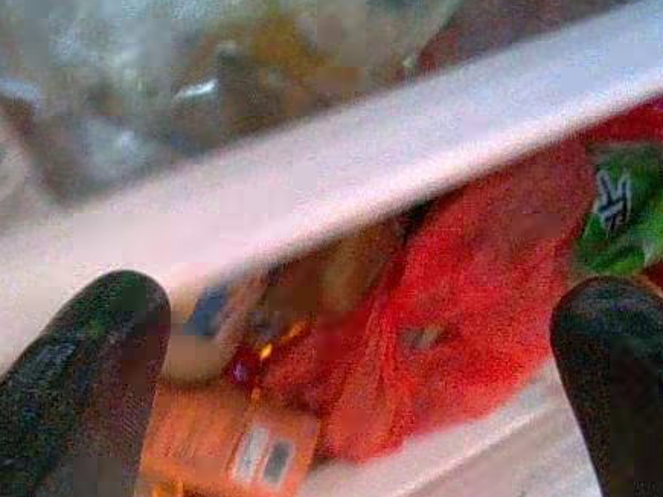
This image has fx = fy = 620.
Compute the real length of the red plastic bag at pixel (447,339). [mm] Approx. 176 mm
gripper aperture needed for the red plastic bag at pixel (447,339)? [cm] Approx. 8.4 cm
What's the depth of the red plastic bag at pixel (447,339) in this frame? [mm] Approx. 294 mm
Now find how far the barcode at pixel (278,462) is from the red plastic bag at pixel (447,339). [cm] Approx. 9.8 cm
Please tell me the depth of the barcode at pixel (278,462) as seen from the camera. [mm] Approx. 292 mm
